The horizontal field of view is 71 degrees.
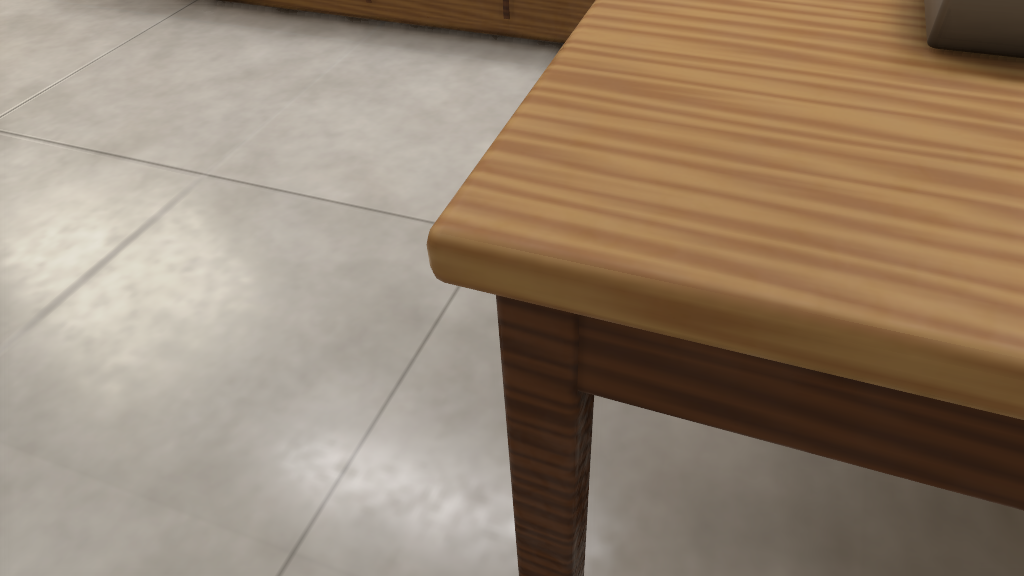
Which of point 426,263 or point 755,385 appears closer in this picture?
point 755,385

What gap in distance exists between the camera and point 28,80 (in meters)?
2.59

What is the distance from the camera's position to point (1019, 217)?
46.6 cm

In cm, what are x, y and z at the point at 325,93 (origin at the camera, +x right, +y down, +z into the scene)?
(-62.8, -65.5, 241.9)

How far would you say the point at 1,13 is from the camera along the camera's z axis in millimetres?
3057

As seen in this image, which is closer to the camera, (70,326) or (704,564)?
(704,564)

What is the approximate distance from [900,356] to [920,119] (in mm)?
248

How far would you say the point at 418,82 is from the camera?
8.027 ft

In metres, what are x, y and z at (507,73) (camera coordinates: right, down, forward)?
(-0.015, -0.737, 2.466)

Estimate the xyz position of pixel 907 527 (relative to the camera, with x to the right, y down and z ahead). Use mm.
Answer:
(671, 406, 1218)

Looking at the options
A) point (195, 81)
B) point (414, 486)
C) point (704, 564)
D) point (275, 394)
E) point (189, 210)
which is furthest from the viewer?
point (195, 81)

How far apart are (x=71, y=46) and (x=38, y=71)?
0.675ft

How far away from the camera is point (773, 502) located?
126.3 centimetres

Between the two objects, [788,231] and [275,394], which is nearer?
[788,231]

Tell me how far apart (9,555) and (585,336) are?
49.02 inches

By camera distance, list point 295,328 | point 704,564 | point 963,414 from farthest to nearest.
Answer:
1. point 295,328
2. point 704,564
3. point 963,414

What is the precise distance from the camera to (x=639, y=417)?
1.41 metres

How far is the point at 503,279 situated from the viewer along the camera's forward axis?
0.48 m

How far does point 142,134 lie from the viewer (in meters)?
2.27

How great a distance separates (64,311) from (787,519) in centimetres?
163.7

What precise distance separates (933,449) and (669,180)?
0.853 feet

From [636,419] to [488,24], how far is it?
1777 millimetres

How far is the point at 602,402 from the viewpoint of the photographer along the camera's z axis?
4.712ft
